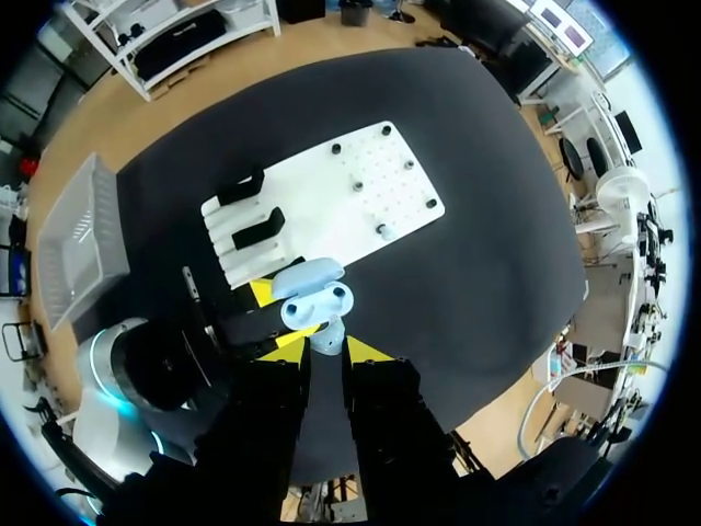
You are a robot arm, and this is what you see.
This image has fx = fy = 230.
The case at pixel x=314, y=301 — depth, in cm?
15.1
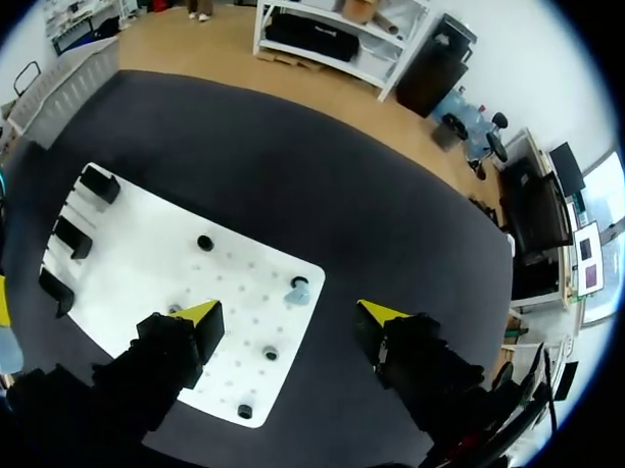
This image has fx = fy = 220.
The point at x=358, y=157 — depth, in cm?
23.2
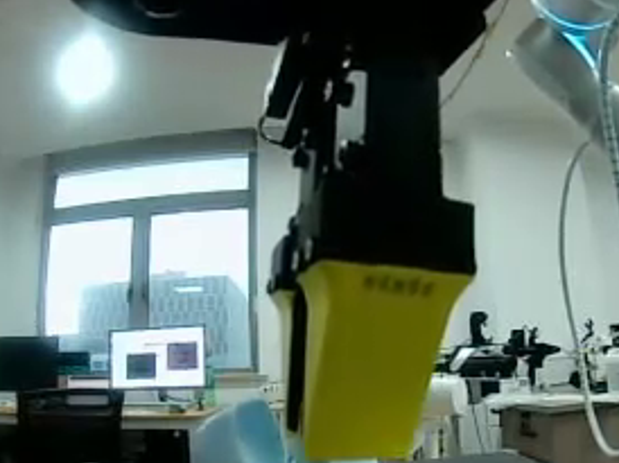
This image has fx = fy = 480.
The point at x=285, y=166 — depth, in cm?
312.3
